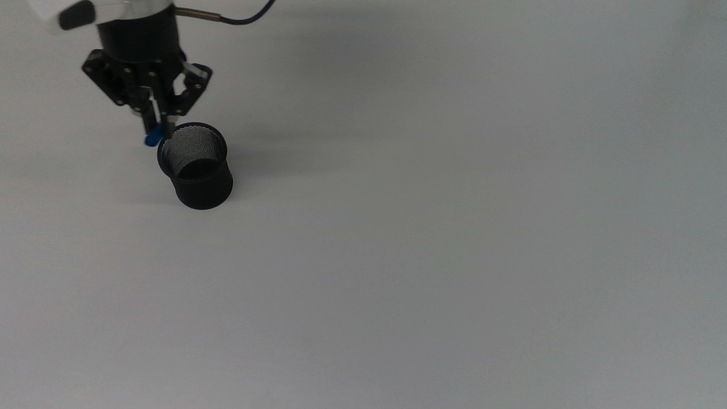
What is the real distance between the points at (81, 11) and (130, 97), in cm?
15.3
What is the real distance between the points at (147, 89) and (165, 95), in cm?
4.0
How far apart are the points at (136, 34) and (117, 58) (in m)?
0.038
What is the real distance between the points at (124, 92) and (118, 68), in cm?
4.2
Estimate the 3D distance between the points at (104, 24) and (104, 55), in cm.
7.0
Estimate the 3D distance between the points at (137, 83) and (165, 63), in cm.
4.7
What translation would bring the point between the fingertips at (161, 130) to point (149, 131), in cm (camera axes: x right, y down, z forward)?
-1.0, 0.3, -1.0
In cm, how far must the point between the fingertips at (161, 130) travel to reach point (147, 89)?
5.5
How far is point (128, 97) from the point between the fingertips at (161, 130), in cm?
5.9
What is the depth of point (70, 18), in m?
0.526
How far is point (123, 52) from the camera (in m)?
0.589
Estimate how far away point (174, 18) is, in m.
0.603
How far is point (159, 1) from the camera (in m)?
0.555
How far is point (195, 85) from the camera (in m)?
0.642
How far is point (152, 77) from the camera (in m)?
0.632
